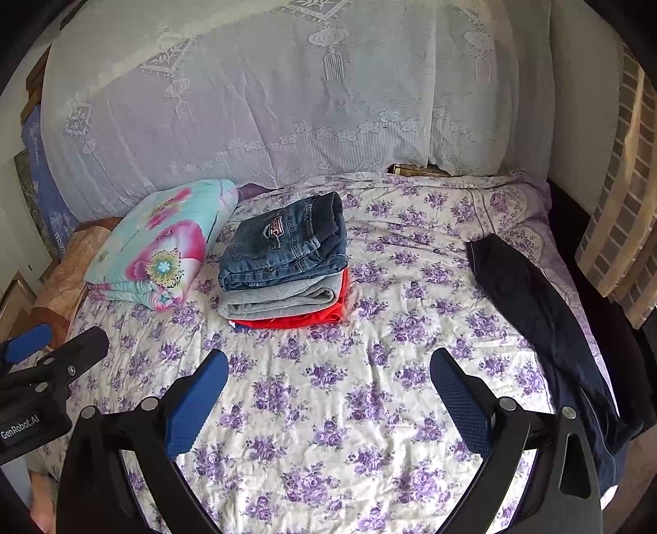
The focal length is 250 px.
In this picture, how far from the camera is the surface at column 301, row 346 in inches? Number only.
17.4
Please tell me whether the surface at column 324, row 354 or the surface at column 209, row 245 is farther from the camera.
surface at column 209, row 245
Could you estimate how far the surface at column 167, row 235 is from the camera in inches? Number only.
20.7
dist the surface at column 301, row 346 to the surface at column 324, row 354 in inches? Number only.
1.8
